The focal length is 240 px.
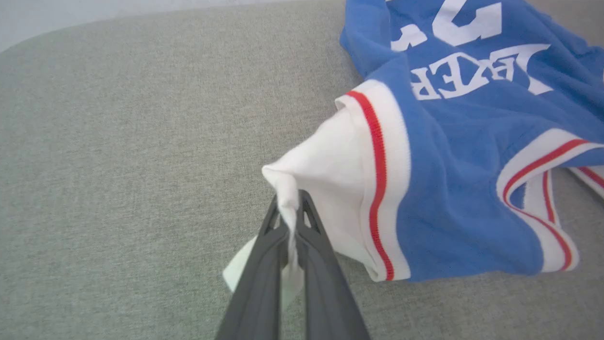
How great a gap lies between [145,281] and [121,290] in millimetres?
13

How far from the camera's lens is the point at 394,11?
215 mm

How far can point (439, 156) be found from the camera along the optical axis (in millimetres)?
93

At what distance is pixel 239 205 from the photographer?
141 millimetres

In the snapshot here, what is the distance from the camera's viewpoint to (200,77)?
0.192m

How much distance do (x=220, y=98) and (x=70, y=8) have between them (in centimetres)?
38.6

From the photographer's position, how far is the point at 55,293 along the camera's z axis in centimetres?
12.3

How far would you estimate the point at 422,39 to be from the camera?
0.203 meters

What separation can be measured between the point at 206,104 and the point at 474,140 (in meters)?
0.172

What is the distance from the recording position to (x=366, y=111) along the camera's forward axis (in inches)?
3.69

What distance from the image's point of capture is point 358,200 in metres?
0.103

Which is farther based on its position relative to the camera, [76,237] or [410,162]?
[76,237]

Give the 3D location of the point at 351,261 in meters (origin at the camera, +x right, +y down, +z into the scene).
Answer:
(0.026, 0.049, 0.129)

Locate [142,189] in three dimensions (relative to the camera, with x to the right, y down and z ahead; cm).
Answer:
(-9.9, 1.2, 14.6)

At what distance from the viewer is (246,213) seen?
139 millimetres

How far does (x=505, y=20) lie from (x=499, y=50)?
2.4 centimetres

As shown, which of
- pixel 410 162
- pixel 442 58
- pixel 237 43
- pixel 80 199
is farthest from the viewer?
pixel 237 43

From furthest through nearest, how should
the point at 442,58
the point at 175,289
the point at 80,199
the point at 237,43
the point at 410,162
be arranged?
the point at 237,43 → the point at 442,58 → the point at 80,199 → the point at 175,289 → the point at 410,162

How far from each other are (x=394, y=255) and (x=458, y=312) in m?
0.051

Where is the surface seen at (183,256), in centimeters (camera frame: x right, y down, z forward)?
(-6.4, 4.7, 13.0)

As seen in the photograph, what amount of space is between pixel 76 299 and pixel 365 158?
0.538 ft
